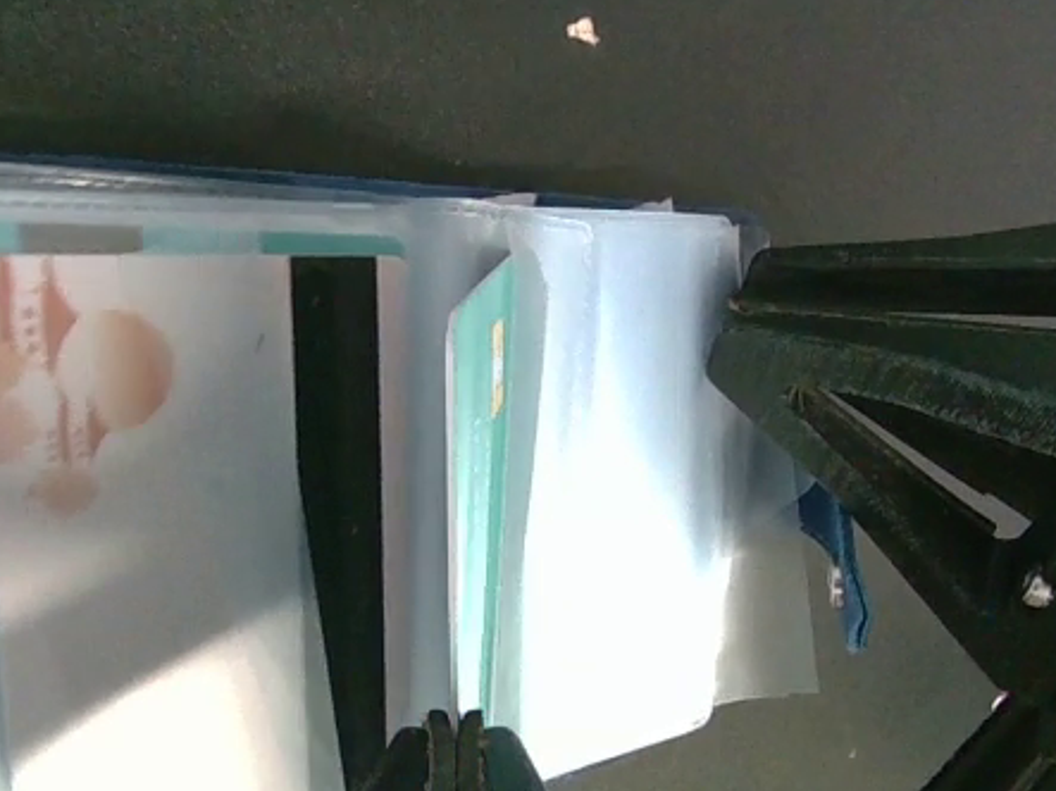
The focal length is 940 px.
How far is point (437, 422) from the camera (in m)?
0.125
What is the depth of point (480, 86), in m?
0.137
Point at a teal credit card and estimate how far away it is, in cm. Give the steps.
Location: (482, 394)
Edges: (479, 285), (487, 706)
Apparent size = √((487 - 479)² + (706 - 285)²) = 421 px
True size ≈ 6.1 cm
Depth = focal length · true size / apparent size = 940 · 6.1 / 421 = 13.6 cm
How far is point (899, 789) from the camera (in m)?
0.271
